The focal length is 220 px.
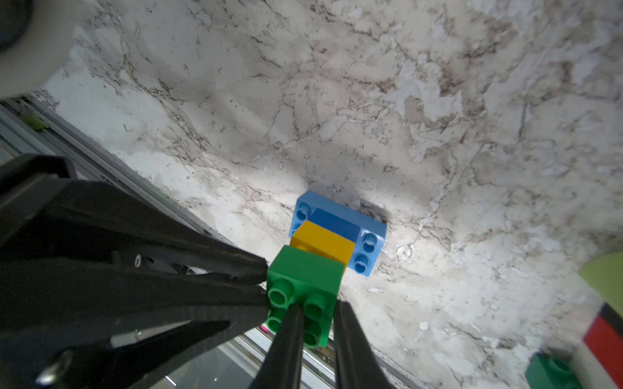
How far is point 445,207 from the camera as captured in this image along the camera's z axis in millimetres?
137

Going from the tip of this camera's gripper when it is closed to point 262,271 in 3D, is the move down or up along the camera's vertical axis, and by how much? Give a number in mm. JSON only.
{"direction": "up", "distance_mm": 18}

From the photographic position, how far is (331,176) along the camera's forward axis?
160mm

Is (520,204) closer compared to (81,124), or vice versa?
(520,204)

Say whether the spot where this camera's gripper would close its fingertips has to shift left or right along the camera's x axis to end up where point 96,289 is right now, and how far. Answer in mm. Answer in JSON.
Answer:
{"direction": "left", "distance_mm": 61}

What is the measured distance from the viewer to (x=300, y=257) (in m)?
0.10

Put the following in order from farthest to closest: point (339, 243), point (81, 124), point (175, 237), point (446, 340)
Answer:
point (81, 124) → point (446, 340) → point (339, 243) → point (175, 237)

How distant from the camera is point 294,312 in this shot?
0.08 meters

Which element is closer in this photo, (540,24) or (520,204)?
(540,24)

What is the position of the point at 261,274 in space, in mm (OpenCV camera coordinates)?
(-23, 33, 96)

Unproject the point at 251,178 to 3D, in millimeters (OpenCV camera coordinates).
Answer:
(-53, -12, 187)

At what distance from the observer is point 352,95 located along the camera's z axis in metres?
0.14

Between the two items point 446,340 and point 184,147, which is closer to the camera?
point 446,340

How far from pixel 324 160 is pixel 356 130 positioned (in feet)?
0.10

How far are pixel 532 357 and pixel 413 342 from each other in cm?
7.2

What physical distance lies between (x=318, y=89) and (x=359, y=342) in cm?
13.4

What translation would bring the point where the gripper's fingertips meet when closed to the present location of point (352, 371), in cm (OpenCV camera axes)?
(1.0, -0.5, -3.5)

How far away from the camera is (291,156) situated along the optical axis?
16.7 centimetres

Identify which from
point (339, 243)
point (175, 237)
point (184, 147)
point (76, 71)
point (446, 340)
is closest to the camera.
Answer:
point (175, 237)

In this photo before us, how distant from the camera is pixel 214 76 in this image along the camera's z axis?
0.567 feet

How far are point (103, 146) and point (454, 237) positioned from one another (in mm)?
362

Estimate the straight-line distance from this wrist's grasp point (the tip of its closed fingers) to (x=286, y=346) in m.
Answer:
0.03

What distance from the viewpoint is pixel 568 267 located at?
12.2cm

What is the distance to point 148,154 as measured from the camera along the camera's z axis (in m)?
0.23

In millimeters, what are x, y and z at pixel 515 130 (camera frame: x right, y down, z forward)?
(107, -31, 115)

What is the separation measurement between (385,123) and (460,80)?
4.2 cm
